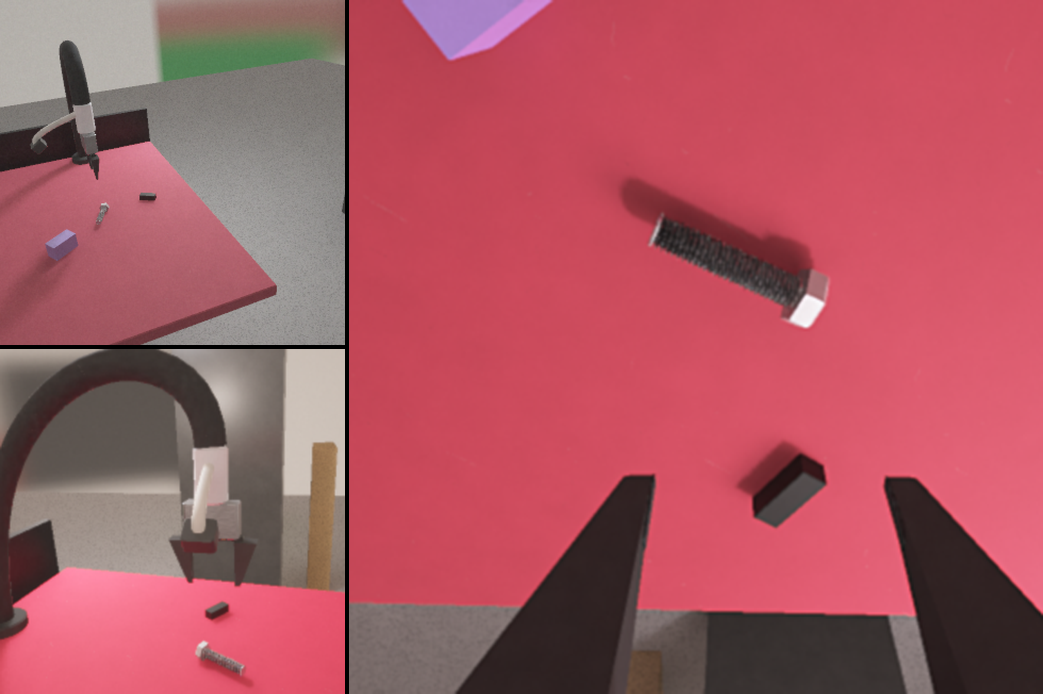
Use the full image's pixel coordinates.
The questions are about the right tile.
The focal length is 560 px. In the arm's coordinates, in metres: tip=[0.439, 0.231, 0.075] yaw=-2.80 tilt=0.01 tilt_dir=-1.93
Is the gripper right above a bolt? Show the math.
Bolt: at (745, 270)
Going straight down, the gripper lands at: (754, 276)
Offset right in the picture ≈ -0.004 m
Offset up in the picture ≈ 0.003 m
Picture right, in the arm's axes = (cos(yaw), sin(yaw)) = (cos(-2.80), sin(-2.80)) = (-0.942, -0.335)
Picture up, in the arm's axes = (-sin(yaw), cos(yaw)) = (0.335, -0.942)
Move = offset right × picture right + offset up × picture up = -0.004 × (-0.942, -0.335) + 0.003 × (0.335, -0.942) = (0.005, -0.001) m
New position = tip + move = (0.439, 0.231) + (0.005, -0.001) = (0.444, 0.230) m
Length of the move = √(0.005² + (-0.001)²) = 0.005 m
Lined up (within 0.02 m)? 0.005 < 0.02, so yes
